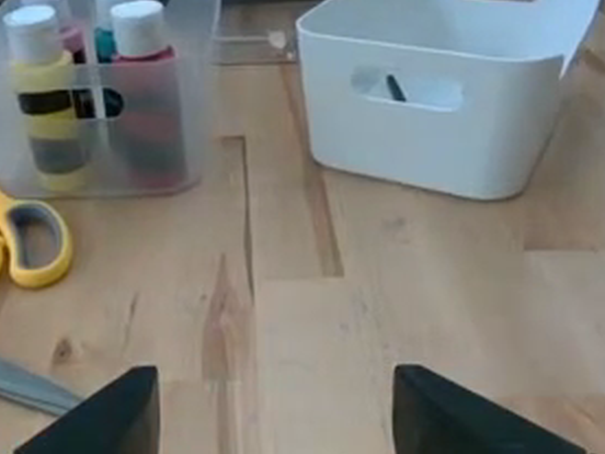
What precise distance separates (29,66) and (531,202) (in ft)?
0.882

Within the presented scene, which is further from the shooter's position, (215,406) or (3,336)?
(3,336)

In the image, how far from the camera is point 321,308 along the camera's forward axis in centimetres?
32.2

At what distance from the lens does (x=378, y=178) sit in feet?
1.359

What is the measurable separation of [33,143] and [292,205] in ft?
0.471

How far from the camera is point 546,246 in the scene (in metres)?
0.361

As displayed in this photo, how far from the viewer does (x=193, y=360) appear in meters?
0.293

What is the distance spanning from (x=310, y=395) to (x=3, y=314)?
0.492 feet

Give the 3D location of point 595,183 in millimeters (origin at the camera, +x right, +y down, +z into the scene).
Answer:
(157, -23, 409)

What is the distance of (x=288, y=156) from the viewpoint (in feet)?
1.444

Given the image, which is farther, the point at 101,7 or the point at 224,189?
the point at 224,189

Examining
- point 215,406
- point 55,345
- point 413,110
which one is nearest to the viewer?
point 215,406

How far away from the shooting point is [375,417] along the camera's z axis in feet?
0.884

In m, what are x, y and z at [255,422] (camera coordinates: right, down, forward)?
(-0.018, 0.074, 0.266)

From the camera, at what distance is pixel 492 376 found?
0.288 m

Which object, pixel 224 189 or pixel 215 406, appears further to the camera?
pixel 224 189

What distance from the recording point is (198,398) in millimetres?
275

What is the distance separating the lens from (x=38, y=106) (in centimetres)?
35.6

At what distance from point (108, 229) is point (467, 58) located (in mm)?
199

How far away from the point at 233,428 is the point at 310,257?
11.2 centimetres

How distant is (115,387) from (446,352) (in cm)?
22.3

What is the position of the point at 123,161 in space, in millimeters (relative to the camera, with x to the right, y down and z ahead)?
(-97, -35, 378)

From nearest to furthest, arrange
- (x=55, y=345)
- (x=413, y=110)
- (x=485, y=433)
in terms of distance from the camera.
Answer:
(x=485, y=433)
(x=55, y=345)
(x=413, y=110)
